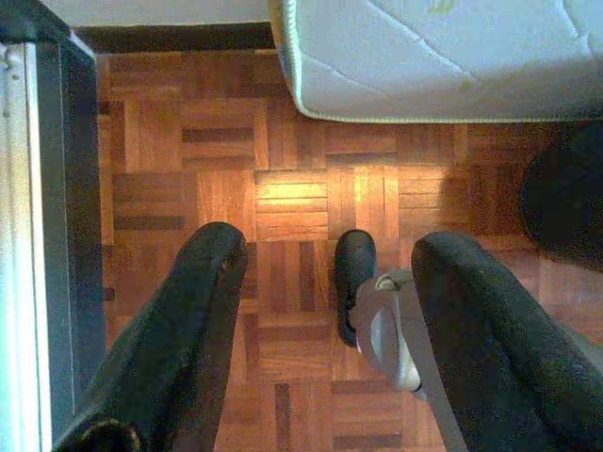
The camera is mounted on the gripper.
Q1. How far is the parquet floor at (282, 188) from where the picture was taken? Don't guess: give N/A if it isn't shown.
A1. 64.7 cm

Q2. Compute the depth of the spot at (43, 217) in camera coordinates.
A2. 53.5 cm

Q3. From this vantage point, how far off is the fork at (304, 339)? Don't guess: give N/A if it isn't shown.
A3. N/A

